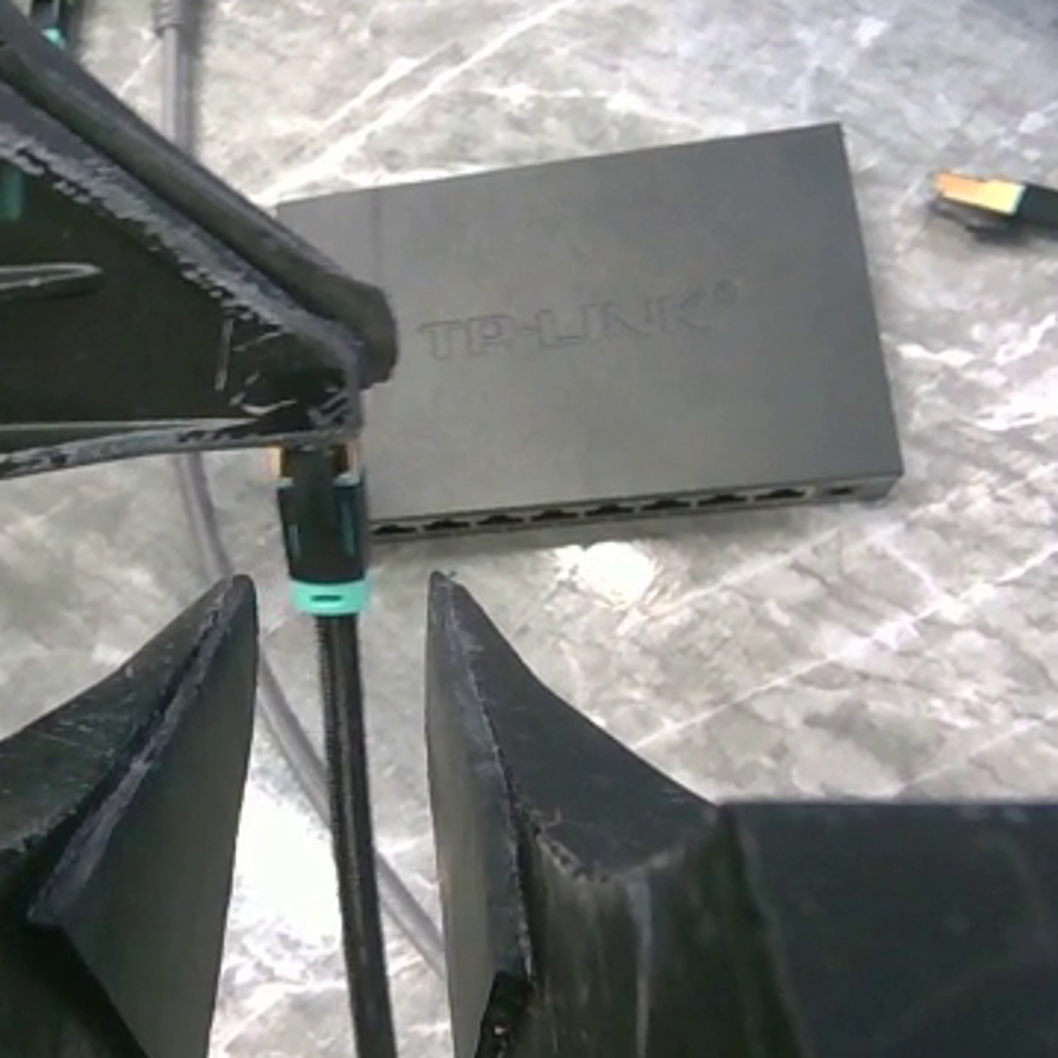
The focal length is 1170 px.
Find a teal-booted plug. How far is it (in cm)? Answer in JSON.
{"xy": [325, 481], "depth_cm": 15.4}
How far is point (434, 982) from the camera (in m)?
0.30
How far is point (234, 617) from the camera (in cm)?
13.1
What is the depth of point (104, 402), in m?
0.15
